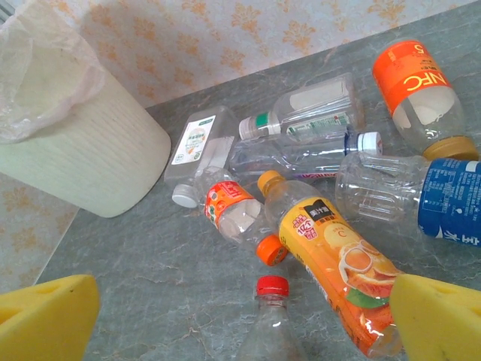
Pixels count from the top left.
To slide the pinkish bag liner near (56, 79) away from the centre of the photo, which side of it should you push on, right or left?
right
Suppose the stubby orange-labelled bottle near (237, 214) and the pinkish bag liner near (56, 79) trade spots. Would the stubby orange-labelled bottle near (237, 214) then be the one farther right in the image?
no
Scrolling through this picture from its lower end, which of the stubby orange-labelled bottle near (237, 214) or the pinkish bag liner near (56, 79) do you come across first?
the stubby orange-labelled bottle
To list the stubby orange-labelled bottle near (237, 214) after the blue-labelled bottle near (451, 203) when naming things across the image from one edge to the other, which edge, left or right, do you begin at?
right
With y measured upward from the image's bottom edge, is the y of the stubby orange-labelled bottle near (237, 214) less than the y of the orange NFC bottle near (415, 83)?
yes
